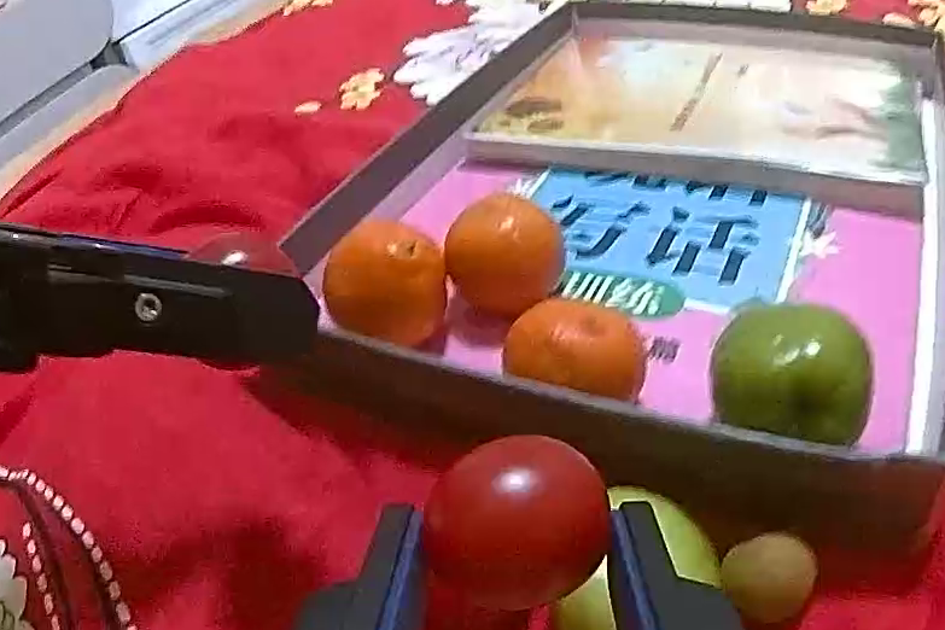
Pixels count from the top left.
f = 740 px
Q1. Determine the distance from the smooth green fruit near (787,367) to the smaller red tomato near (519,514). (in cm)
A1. 8.3 centimetres

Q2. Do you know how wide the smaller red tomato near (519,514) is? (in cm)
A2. 2.9 centimetres

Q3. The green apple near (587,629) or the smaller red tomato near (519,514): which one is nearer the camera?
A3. The smaller red tomato

